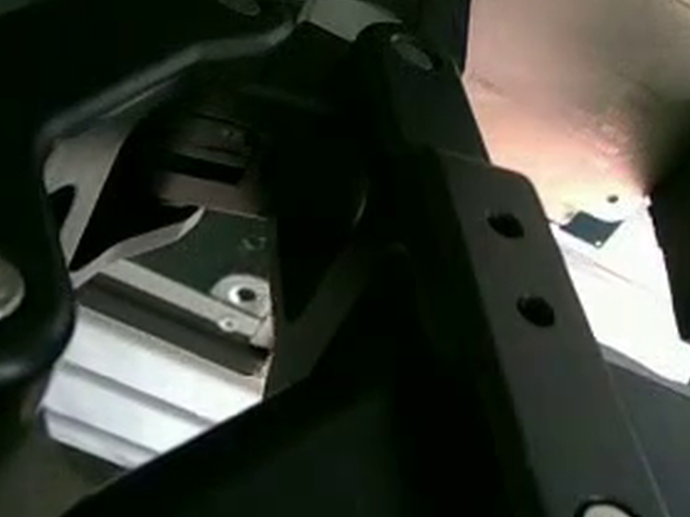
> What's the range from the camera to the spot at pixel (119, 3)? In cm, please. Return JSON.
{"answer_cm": 9.8}
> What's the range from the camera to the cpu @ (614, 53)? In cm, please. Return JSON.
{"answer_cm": 13.5}
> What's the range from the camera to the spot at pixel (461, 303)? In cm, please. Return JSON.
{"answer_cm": 7.7}
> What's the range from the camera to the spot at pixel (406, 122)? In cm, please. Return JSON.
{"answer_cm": 9.6}
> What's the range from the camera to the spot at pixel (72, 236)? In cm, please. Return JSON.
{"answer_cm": 9.7}
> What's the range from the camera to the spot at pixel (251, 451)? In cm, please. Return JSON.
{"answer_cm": 6.9}
